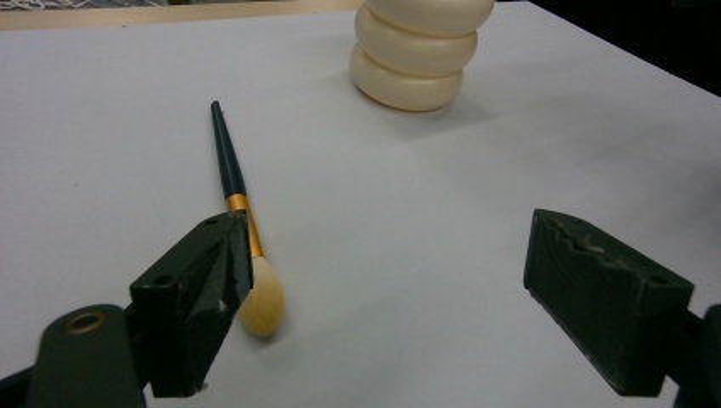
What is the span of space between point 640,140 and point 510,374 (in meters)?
0.302

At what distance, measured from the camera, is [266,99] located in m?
0.298

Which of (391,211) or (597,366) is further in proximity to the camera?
(391,211)

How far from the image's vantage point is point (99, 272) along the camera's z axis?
177mm

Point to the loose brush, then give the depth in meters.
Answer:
(264, 298), 0.168 meters

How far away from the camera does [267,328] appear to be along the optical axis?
16.5cm

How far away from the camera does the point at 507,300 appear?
0.207m

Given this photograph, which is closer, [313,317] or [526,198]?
[313,317]

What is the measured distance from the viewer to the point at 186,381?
2.71 inches

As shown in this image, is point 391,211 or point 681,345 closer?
point 681,345

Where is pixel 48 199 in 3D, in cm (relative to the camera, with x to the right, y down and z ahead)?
(-17.0, -0.2, 20.0)

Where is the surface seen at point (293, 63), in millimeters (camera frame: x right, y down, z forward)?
(-63, -131, 343)

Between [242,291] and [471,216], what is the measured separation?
189 mm

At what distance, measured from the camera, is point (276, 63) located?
338mm

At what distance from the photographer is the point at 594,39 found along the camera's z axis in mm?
528

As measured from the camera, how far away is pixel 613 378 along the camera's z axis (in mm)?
71

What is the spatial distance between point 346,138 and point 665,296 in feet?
0.773

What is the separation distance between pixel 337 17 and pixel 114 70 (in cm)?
24.8
